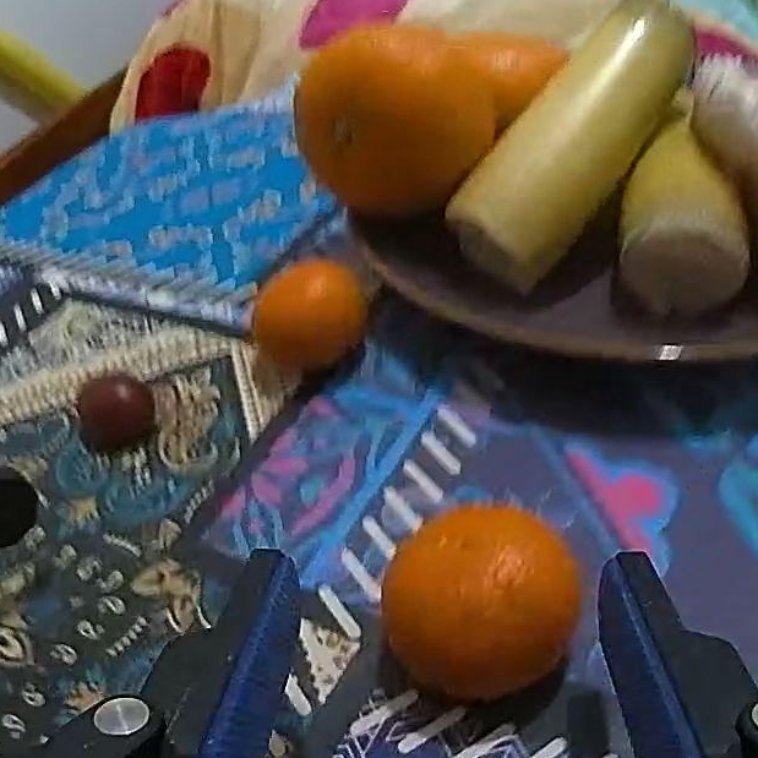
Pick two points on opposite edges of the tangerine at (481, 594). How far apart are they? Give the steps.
Physical span: about 3.5 cm
Edge pixels: (481, 505), (481, 699)
Apparent span = 699 - 505 = 194 px
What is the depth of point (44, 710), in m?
0.136
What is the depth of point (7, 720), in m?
0.134
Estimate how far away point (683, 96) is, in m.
0.224
